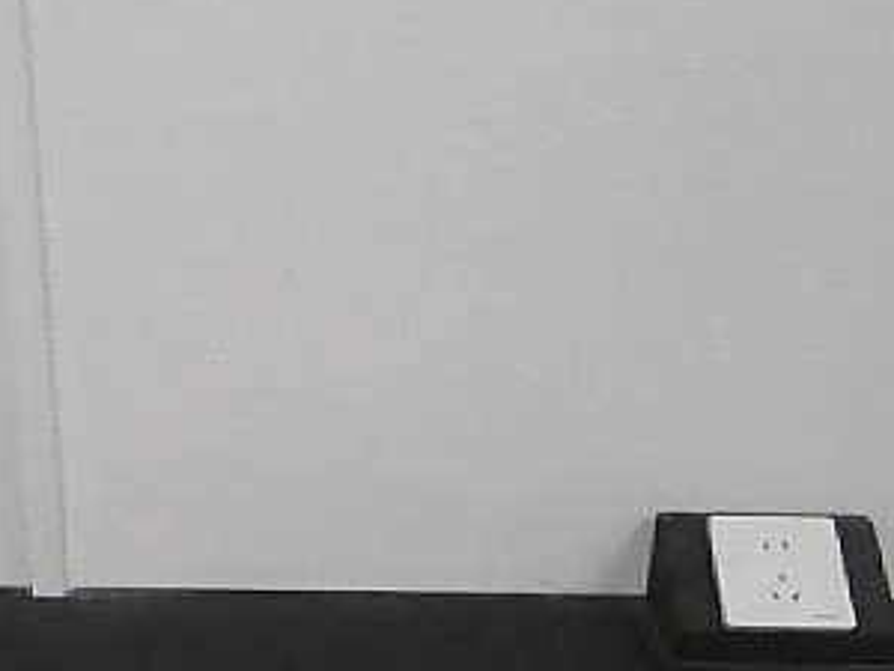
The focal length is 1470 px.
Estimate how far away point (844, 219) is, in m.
0.95
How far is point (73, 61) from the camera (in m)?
0.92
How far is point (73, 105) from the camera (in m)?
0.93
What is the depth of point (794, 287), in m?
0.97
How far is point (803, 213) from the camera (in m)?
0.95
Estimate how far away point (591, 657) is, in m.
1.00
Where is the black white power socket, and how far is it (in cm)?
(728, 588), 98.7 cm
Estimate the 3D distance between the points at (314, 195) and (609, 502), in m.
0.30
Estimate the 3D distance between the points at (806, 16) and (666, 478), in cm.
31.2
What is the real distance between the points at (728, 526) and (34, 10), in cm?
57.2
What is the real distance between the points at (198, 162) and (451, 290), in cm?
18.6
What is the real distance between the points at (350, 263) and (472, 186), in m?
0.09
